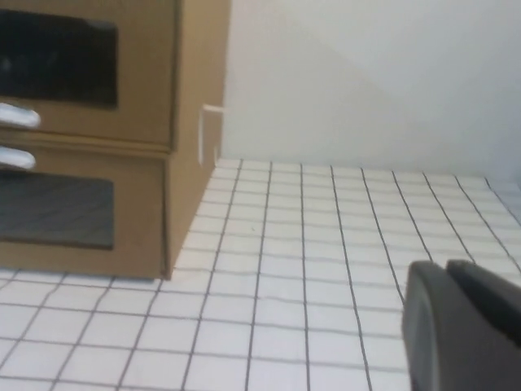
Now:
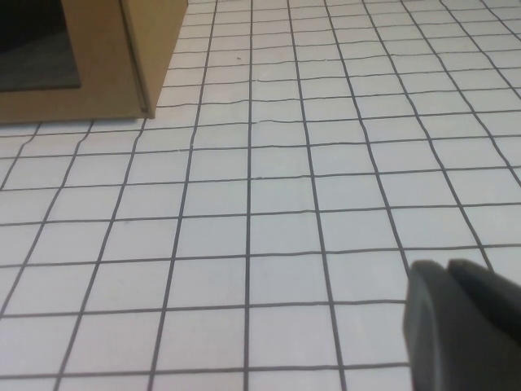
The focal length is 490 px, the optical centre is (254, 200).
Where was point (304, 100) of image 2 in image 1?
[307, 280]
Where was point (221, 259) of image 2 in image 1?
out of view
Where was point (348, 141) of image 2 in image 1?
[343, 330]
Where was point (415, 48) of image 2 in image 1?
[410, 241]
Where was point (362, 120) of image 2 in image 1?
[357, 308]
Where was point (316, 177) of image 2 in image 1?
[311, 365]
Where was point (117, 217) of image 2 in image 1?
[123, 383]
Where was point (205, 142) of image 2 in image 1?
[213, 313]
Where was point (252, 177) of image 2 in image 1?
[252, 357]
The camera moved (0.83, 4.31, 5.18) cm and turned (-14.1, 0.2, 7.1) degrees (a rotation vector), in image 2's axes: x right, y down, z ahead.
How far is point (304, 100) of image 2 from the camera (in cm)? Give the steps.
Match in image 1: (307, 280)
Lens distortion: small
With the camera's turn undone = (307, 280) rotated by (14.1, -0.2, -7.1) degrees = (307, 152)
Parallax in y = 152 - 100 = 52 px
Pixels from centre = 152 - 200 = -48 px
Depth = (focal length * move down - pixels from centre * move ahead) / parallax = (490 * 4.31 - (-48) * 5.18) / 52 = (2111.9 - (-248.64)) / 52 = 2360.54 / 52 = 45.4 cm
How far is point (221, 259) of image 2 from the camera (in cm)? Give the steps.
Match in image 1: out of view, so can't triangulate
Estimated depth: about 30.7 cm
